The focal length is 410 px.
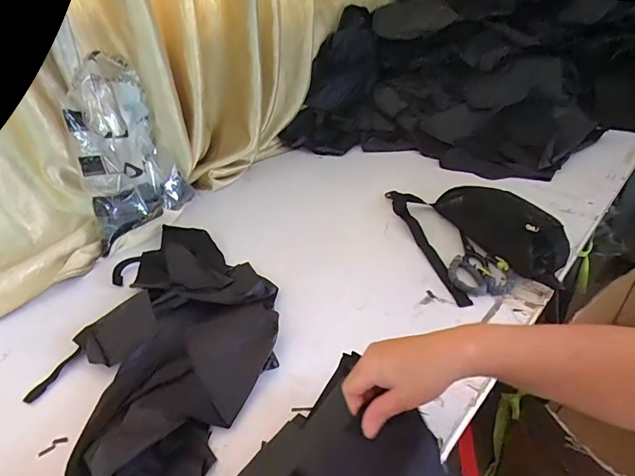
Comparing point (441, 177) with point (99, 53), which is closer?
point (99, 53)

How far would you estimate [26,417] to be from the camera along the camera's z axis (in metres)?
0.554

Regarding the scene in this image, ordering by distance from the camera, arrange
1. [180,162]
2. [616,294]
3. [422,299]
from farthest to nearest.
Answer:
[616,294] → [180,162] → [422,299]

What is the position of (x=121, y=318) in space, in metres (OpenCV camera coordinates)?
(-0.312, 0.128, 0.646)

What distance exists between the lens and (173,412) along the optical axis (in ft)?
1.647

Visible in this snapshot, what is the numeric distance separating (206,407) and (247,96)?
72.1 cm

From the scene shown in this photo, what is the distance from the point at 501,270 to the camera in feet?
2.273

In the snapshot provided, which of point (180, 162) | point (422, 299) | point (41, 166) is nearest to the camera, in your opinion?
point (422, 299)

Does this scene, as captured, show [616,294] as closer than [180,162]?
No

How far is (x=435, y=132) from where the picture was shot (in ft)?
3.894

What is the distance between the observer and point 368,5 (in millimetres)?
1281

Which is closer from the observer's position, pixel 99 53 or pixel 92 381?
pixel 92 381

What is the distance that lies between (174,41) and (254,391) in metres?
0.709

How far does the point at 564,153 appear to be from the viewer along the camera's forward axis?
1.042m

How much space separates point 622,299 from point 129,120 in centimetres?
127.2

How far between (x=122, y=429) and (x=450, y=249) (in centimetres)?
59.5

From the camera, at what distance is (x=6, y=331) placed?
69.7 cm

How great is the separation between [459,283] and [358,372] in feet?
1.156

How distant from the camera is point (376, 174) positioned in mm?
1106

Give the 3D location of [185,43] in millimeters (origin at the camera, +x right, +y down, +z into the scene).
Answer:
(-279, -412, 861)

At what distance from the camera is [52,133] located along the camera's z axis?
2.495ft

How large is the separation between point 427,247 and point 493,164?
0.387 m

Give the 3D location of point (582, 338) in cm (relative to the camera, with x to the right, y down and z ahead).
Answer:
(22.7, 8.6, 34.7)
